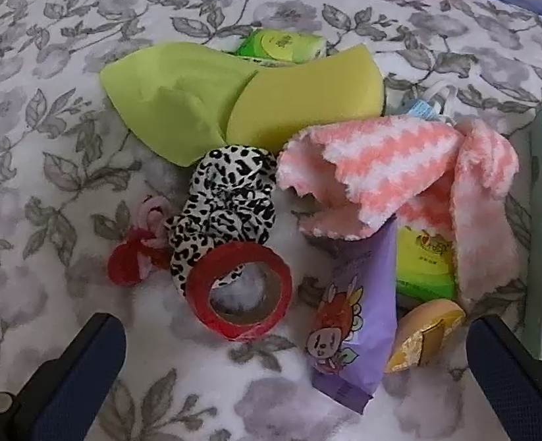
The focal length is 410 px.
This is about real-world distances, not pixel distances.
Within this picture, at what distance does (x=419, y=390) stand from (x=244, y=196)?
152mm

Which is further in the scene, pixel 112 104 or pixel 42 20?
pixel 42 20

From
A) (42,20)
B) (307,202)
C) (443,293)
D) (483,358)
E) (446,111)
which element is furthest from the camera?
(42,20)

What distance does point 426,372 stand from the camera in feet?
0.700

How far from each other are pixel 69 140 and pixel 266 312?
21.6 centimetres

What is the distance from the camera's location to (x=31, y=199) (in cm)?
27.6

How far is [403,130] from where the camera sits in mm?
189

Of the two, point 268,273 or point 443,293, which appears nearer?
point 443,293

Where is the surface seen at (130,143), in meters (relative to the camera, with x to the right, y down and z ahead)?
(-0.110, -0.059, 0.300)

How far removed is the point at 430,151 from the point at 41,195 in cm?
27.5

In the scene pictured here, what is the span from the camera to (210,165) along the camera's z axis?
0.220 meters

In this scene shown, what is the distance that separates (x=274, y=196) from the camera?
272 millimetres

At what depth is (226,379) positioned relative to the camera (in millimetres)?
217

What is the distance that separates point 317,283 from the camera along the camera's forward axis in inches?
9.56

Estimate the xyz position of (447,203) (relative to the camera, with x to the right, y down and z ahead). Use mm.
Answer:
(102, -9, 218)

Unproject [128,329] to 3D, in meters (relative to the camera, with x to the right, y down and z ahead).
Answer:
(-0.087, 0.067, 0.231)

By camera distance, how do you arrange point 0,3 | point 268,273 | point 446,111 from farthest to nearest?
point 0,3 > point 446,111 > point 268,273

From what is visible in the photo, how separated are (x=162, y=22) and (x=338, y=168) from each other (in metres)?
0.305

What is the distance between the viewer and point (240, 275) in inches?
9.55

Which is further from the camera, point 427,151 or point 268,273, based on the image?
point 268,273

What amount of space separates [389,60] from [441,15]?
126 mm

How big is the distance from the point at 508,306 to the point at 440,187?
3.92 inches

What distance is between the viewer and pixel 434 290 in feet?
0.700
